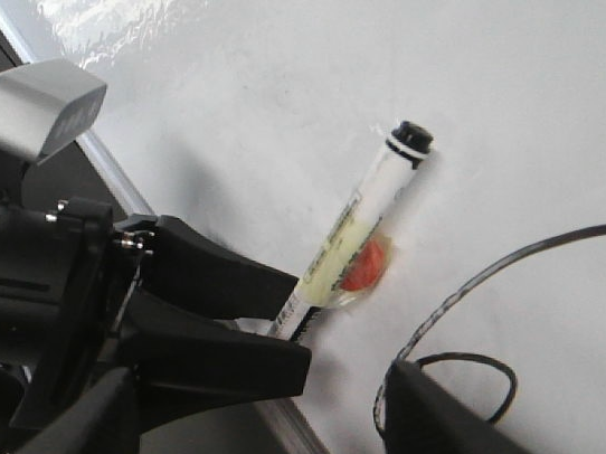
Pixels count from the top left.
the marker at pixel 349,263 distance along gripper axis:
107 millimetres
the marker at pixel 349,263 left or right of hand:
Right
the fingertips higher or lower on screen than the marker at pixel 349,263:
Lower
